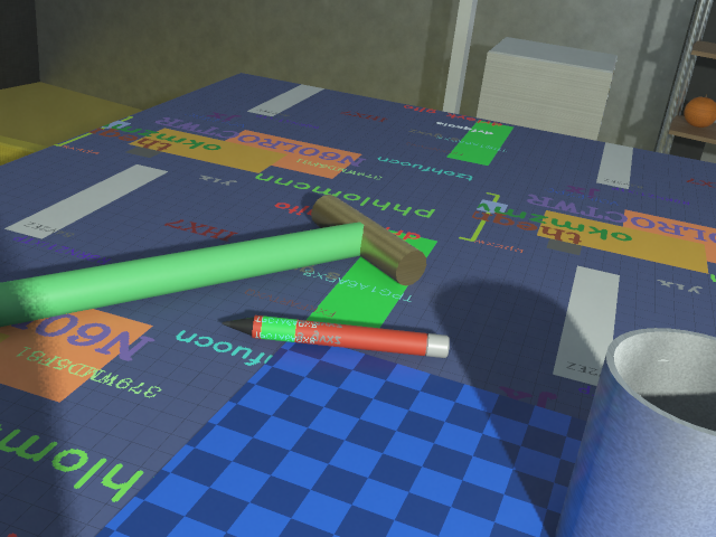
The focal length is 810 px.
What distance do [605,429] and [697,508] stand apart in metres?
0.041

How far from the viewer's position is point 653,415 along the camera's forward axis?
0.939ft

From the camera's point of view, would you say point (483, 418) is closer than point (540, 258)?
Yes

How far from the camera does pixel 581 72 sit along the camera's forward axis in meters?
1.910

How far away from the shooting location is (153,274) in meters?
0.494

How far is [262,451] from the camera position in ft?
1.267

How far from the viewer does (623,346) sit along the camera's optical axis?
332 mm

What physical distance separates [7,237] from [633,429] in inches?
17.49

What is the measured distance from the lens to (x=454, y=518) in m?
0.359

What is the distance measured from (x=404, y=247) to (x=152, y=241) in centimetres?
18.2

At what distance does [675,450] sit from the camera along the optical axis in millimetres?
284

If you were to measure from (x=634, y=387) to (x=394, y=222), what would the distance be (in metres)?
0.338

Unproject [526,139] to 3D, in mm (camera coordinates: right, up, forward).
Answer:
(195, 150, 934)

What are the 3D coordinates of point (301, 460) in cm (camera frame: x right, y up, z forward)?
(-2.7, -9.1, 38.3)

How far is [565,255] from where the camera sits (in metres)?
0.640

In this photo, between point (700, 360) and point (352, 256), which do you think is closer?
point (700, 360)

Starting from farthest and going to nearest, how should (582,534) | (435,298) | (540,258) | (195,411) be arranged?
(540,258)
(435,298)
(195,411)
(582,534)
